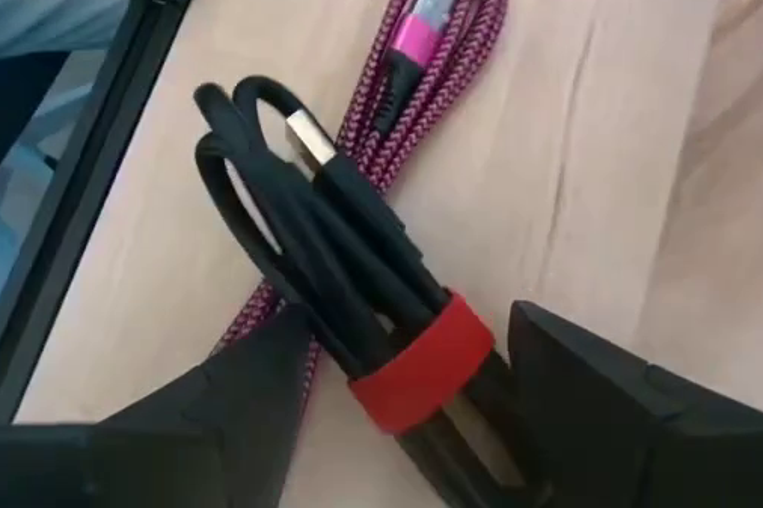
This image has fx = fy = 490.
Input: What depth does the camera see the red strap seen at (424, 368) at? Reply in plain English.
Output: In camera coordinates, the red strap seen at (424, 368) has a depth of 0.09 m.
